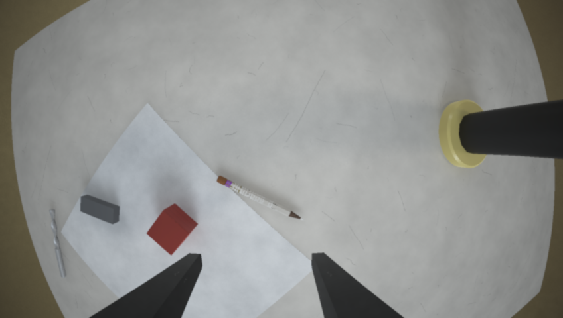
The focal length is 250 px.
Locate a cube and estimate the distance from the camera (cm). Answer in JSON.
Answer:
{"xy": [171, 228], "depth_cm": 22.7}

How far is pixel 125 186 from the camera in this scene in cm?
25.7

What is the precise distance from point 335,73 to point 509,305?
23.00 inches

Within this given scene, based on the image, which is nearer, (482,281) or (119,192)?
(119,192)

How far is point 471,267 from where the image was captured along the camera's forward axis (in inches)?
11.37

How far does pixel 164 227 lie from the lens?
226 millimetres

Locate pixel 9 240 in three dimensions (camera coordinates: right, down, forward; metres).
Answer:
(-2.148, 0.643, 1.050)

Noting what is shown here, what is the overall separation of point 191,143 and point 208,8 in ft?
0.542

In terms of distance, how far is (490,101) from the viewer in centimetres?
28.0

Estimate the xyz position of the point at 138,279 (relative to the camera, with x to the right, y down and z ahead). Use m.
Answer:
(-0.185, 0.157, 0.261)

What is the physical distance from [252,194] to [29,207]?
372 millimetres

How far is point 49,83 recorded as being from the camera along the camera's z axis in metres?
0.244

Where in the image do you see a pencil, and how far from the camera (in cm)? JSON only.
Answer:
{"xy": [257, 197], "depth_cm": 25.8}

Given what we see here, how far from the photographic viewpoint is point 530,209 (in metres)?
0.295

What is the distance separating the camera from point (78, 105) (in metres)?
0.249

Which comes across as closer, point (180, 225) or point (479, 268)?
point (180, 225)

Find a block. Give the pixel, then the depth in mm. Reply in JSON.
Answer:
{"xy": [99, 209], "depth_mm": 241}

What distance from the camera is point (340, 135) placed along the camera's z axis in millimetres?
269

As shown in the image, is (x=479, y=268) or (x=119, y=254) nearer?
(x=119, y=254)

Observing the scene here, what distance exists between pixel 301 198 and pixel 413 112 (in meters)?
0.170
